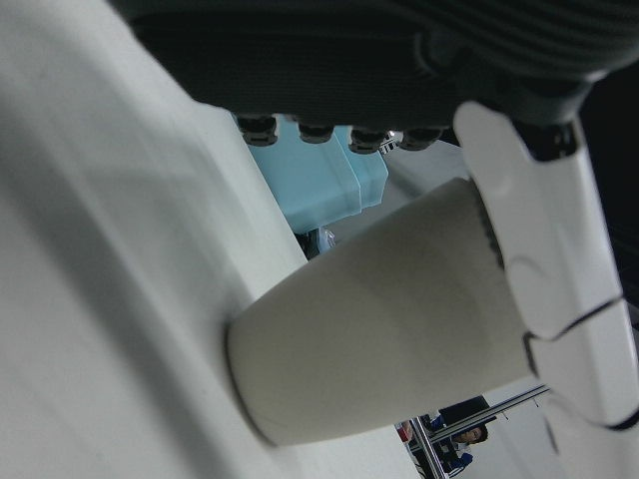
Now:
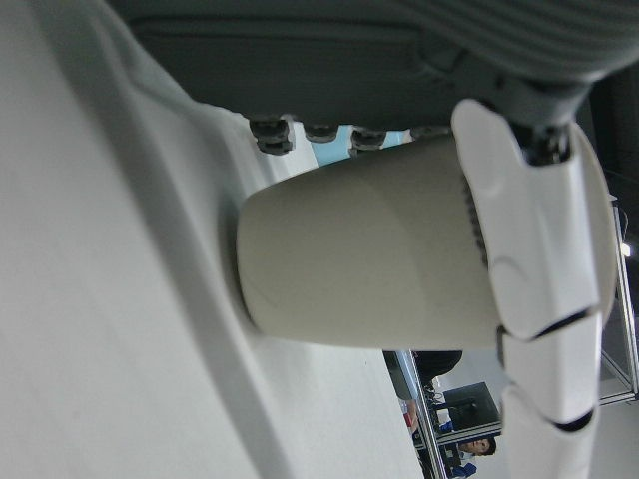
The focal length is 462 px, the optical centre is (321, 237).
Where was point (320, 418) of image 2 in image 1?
out of view
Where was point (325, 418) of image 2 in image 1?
out of view
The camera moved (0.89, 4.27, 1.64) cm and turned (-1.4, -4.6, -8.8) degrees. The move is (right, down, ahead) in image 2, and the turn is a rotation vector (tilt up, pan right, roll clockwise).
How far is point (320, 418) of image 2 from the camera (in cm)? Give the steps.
In image 1: out of view, so can't triangulate
Depth ≈ 20.8 cm
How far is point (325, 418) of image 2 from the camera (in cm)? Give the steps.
In image 1: out of view, so can't triangulate
Depth ≈ 21.7 cm
